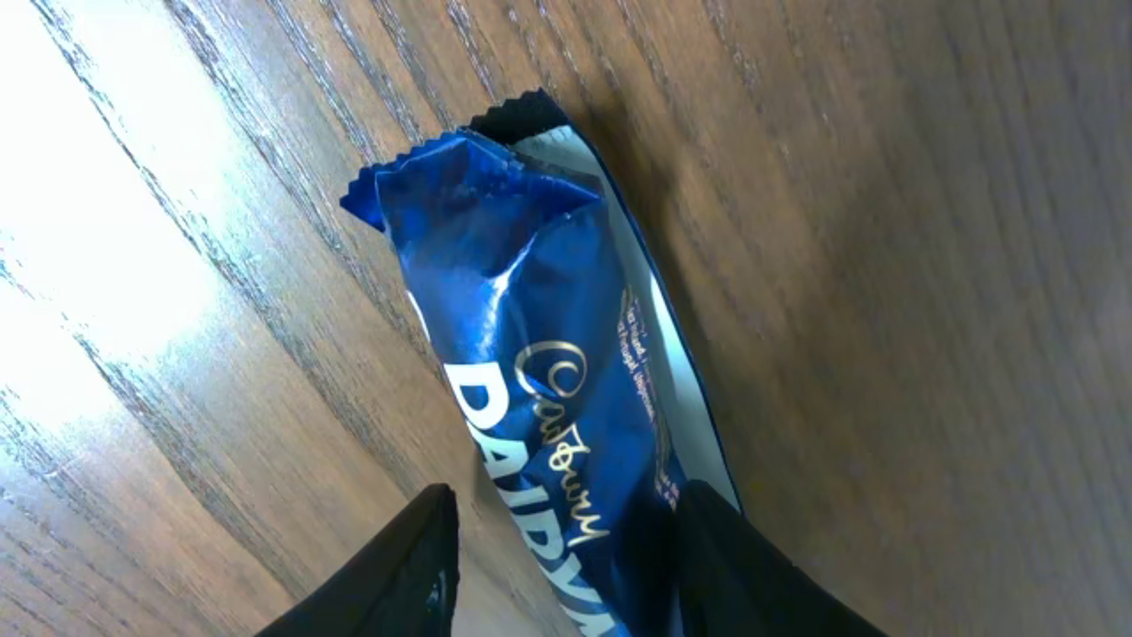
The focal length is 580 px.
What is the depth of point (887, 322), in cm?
10.7
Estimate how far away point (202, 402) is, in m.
0.10
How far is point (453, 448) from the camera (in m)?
0.10
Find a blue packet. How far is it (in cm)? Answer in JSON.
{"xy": [497, 206], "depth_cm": 6.8}
